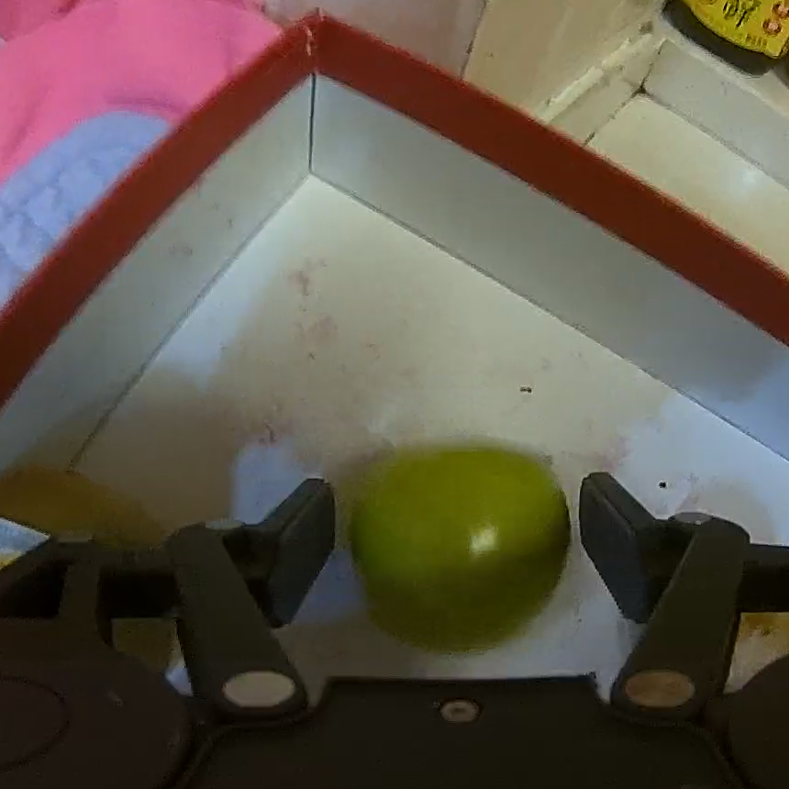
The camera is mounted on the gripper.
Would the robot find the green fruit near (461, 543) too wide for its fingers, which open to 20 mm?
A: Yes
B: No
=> A
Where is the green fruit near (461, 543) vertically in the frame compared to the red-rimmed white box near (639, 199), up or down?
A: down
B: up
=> A
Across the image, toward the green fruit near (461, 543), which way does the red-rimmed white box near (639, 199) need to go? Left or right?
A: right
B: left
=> B
